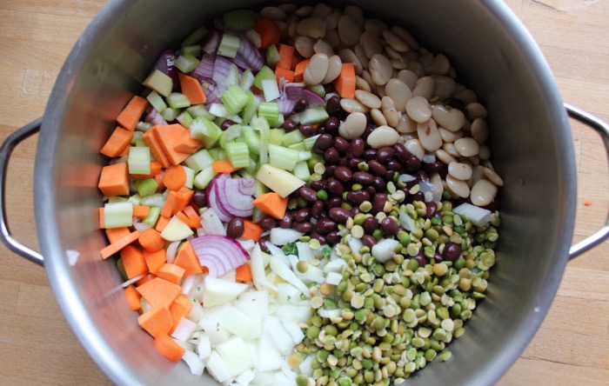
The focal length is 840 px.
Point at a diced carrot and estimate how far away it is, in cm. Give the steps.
Location: (159, 292)
Edges: (136, 289), (180, 293)
Apparent span = √((180 - 136)² + (293 - 289)²) = 44 px
True span ≈ 3.0 cm
Depth = focal length · true span / apparent span = 840 · 3.0 / 44 = 57.3 cm
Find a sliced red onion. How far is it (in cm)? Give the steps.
Location: (219, 254)
Edges: (190, 244), (247, 261)
Apparent span = √((247 - 190)² + (261 - 244)²) = 59 px
True span ≈ 4.0 cm
Depth = focal length · true span / apparent span = 840 · 4.0 / 59 = 56.9 cm
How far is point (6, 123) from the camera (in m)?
0.626
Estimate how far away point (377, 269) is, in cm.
57.0
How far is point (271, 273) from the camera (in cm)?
58.3
